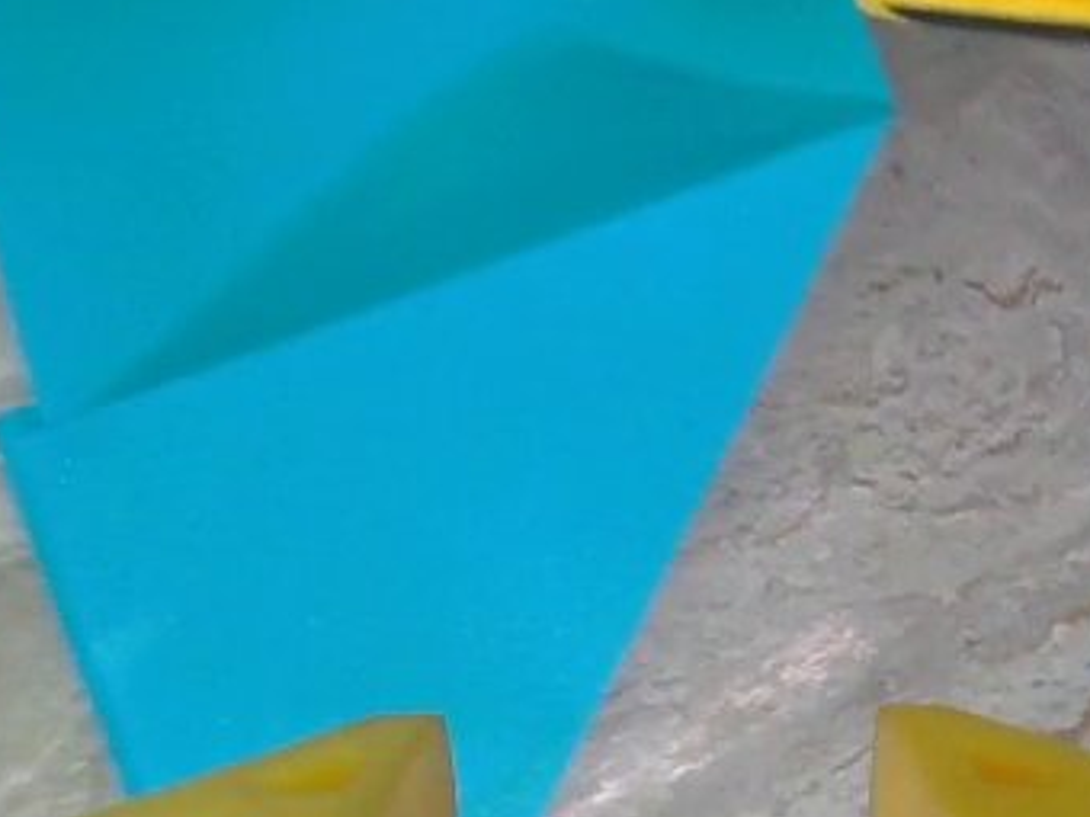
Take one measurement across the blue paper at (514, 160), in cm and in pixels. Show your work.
Real size ≈ 9.6 cm
Edges: (5, 281), (878, 74)
Size in pixels = √((878 - 5)² + (281 - 74)²) = 897 px
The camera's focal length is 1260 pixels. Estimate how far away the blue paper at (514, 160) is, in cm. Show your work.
Distance from the camera = focal length · real size / size in pixels = 1260 · 9.6 / 897 = 13.5 cm
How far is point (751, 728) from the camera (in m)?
0.164
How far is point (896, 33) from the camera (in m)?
0.177
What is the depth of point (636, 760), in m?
0.159
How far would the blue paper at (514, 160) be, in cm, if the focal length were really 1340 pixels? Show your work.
Distance from the camera = focal length · real size / size in pixels = 1340 · 9.6 / 897 = 14.3 cm
